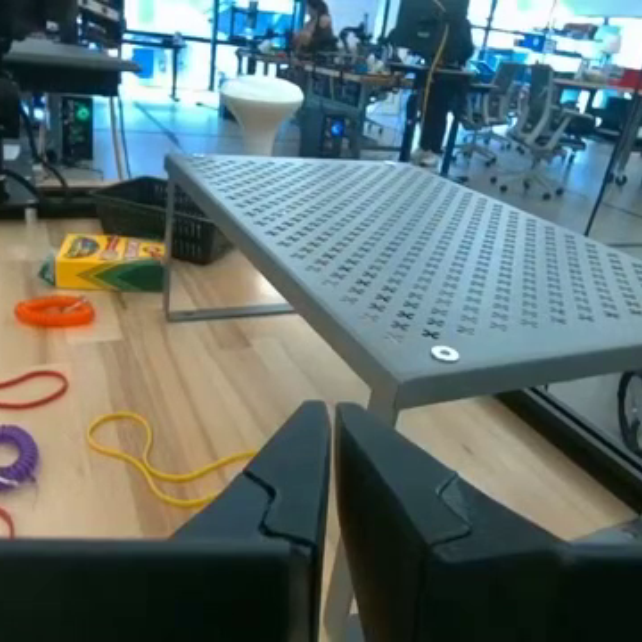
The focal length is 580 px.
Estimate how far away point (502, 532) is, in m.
0.061
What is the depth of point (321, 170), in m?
0.447
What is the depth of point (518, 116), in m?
4.182
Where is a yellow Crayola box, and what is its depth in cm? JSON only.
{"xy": [104, 261], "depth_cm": 51.7}
